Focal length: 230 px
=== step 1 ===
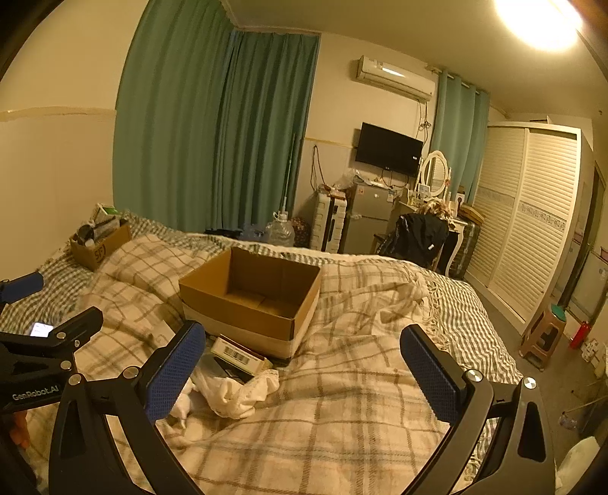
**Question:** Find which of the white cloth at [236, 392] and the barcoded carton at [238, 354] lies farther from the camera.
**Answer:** The barcoded carton

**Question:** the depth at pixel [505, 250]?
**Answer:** 1.81 m

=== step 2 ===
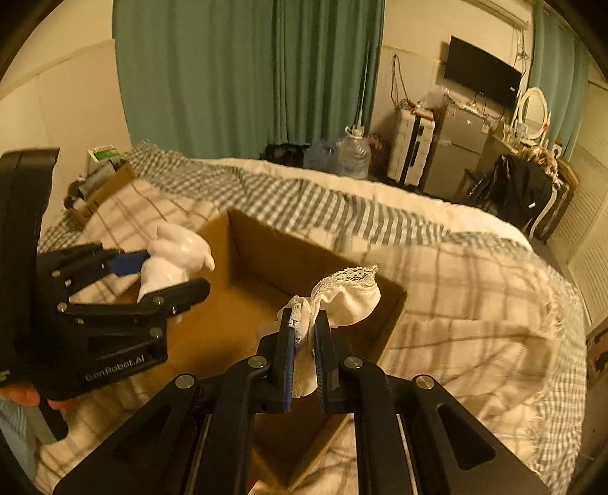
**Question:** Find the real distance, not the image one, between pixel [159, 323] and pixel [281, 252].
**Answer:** 0.16 m

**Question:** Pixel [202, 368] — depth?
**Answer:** 0.23 m

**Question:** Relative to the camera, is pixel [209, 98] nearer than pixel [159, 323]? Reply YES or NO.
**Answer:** NO

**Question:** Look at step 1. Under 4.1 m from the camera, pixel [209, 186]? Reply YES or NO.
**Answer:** YES

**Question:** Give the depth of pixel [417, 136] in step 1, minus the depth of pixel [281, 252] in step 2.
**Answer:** 1.93 m

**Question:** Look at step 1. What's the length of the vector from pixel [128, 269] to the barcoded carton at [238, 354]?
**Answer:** 0.36 m

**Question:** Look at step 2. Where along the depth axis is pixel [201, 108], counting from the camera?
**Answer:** 1.07 m

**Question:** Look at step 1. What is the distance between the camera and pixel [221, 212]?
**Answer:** 2.51 m

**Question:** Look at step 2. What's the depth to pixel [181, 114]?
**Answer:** 0.94 m

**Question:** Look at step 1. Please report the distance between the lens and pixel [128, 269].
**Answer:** 0.43 m

